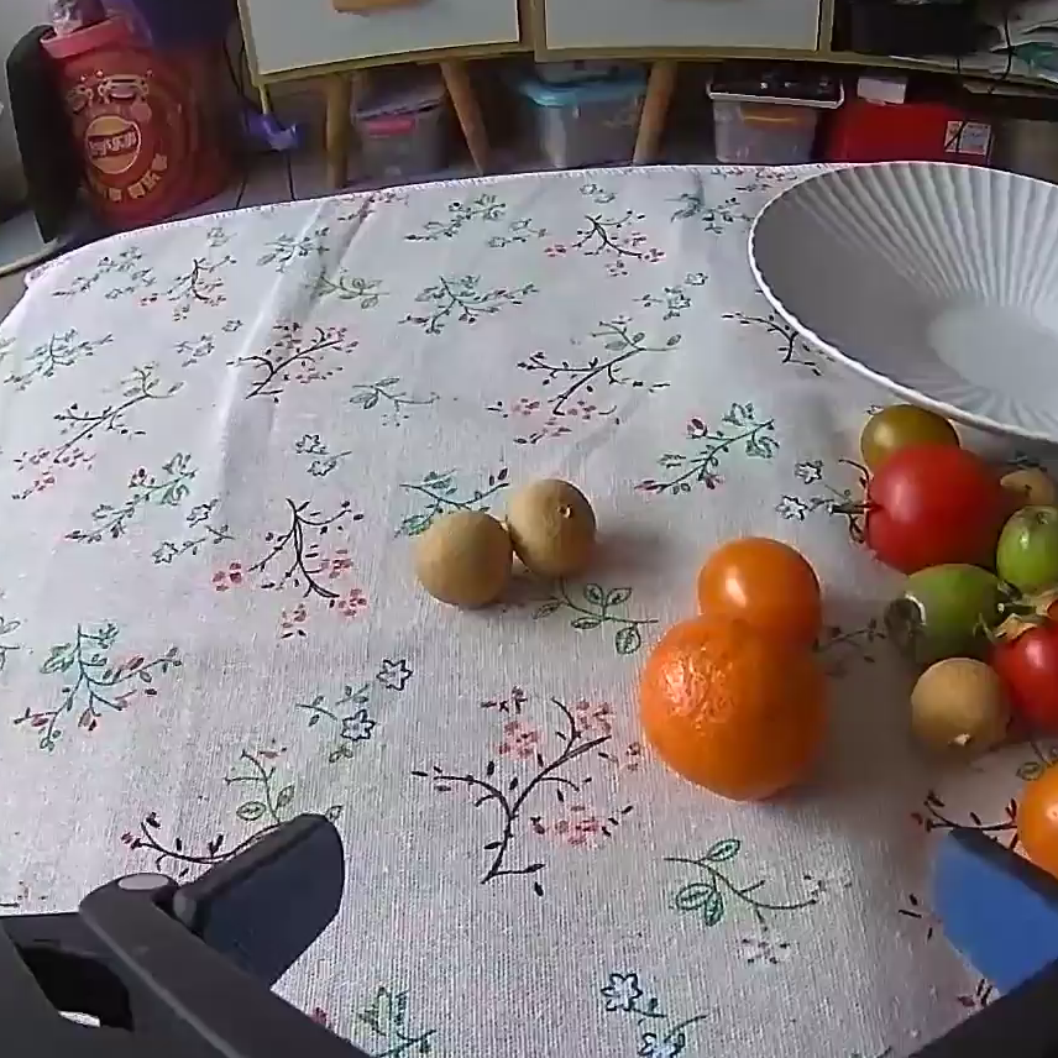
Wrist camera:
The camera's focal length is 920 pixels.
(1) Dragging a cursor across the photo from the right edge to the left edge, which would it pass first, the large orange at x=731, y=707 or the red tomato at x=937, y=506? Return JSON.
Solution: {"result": "the red tomato"}
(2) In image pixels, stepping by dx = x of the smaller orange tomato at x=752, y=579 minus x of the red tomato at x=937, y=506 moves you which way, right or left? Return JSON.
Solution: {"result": "left"}
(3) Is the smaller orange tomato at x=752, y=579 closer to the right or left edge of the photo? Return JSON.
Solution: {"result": "right"}
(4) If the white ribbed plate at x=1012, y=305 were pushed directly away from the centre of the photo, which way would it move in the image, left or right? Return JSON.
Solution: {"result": "right"}
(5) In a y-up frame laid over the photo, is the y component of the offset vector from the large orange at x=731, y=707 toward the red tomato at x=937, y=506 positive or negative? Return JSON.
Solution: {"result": "positive"}
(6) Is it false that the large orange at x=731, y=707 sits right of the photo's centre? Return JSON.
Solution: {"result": "no"}
